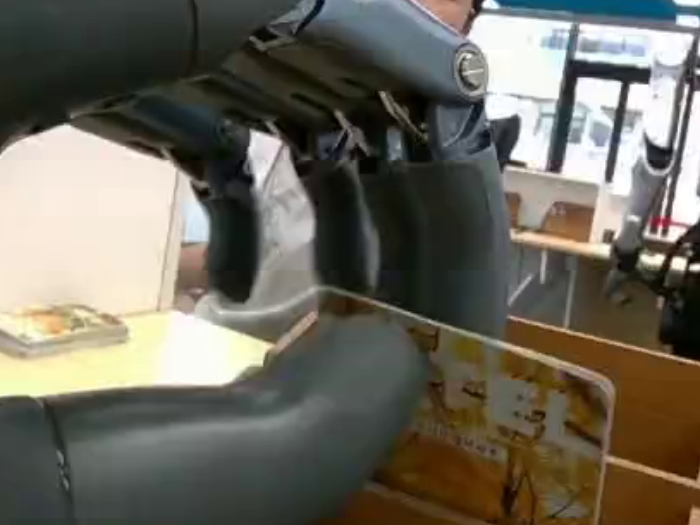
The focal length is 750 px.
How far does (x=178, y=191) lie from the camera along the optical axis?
66.7 centimetres

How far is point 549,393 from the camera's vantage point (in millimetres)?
105

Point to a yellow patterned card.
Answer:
(494, 431)

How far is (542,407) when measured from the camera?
107mm

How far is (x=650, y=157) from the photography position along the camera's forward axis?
1844 mm

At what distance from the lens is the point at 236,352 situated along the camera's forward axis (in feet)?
1.95
